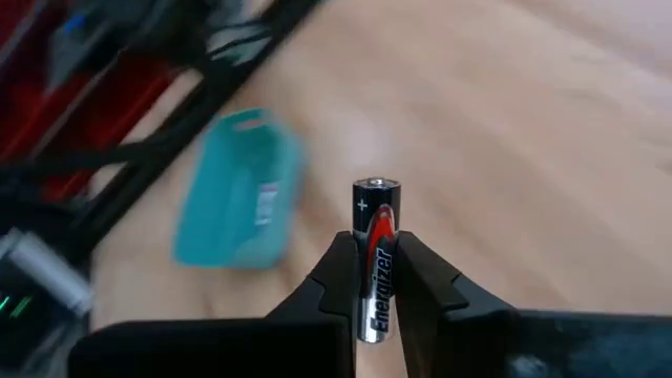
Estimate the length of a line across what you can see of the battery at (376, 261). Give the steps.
Real size: about 4.7 cm
Endpoints: (376, 177), (376, 342)
Size in the image = 342 - 177 = 165 px
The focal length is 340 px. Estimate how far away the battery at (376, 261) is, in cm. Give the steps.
Distance = focal length * real size / size in the image = 340 * 4.7 / 165 = 9.7 cm
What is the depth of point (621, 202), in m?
0.195
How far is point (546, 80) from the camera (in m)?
0.243
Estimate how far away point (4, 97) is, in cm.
175.2
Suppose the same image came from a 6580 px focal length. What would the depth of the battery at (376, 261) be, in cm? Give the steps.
Distance = focal length * real size / size in the image = 6580 * 4.7 / 165 = 187.4 cm
